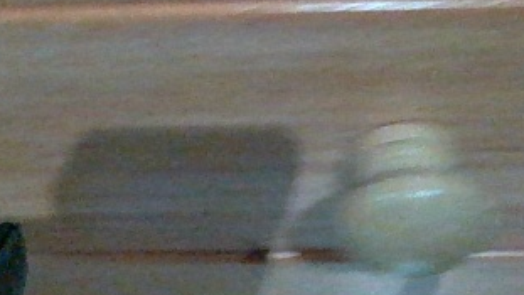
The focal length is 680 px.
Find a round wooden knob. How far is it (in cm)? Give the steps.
Position in the image: (413, 216)
Edges: (344, 236), (458, 174)
Size in the image = √((458 − 344)² + (236 − 174)²) = 130 px
Real size ≈ 2.1 cm
Depth = focal length × real size ÷ size in the image = 680 × 2.1 ÷ 130 = 11.0 cm
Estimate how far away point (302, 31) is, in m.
0.094
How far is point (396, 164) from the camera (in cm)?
10.5
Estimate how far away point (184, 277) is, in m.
0.147
